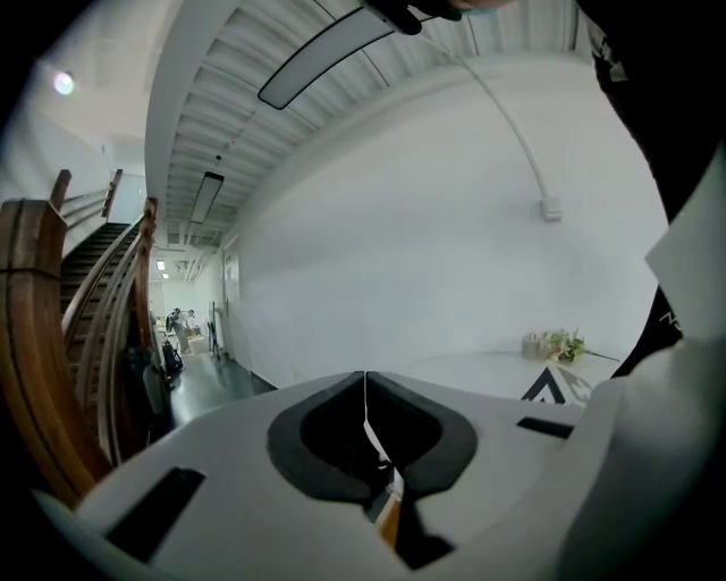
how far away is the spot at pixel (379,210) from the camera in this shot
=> 89.1 centimetres.
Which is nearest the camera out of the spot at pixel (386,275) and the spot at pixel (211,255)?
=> The spot at pixel (386,275).
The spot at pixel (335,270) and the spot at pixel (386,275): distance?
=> 36.0 centimetres.
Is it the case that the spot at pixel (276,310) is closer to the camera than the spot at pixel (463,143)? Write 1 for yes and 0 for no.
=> 0
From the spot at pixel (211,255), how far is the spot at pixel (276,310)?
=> 320.6 centimetres.
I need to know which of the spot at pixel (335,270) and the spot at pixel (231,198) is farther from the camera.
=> The spot at pixel (231,198).
